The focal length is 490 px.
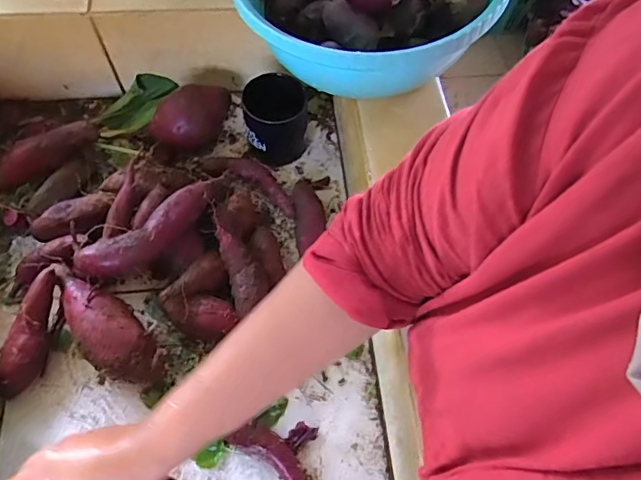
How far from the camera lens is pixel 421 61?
457 mm

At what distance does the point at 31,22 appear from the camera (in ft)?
1.954

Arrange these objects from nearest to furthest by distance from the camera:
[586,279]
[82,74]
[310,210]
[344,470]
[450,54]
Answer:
[586,279] < [450,54] < [344,470] < [310,210] < [82,74]

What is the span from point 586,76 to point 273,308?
244 millimetres

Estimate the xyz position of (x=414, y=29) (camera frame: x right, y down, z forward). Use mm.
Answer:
(99, -222, 511)

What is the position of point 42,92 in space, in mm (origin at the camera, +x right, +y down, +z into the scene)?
(-399, -212, 696)

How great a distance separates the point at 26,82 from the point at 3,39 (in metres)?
0.074

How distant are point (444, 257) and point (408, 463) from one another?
0.317 metres

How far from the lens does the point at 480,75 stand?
191.5 cm

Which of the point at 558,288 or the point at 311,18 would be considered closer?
the point at 558,288

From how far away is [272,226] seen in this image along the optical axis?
628mm

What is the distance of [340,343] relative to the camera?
0.366 metres

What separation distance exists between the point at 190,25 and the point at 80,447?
1.629ft

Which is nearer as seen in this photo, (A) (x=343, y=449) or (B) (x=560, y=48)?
(B) (x=560, y=48)

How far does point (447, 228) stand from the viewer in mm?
266

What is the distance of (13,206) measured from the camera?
1.978 ft

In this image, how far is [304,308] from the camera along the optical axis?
14.13 inches

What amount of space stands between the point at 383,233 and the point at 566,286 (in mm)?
124

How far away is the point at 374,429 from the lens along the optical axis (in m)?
0.518

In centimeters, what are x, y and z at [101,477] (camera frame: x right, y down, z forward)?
(-15.5, 16.8, 34.2)

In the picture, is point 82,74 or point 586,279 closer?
point 586,279

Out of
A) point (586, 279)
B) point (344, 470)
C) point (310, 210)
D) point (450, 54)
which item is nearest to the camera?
point (586, 279)

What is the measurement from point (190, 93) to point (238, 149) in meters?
0.099
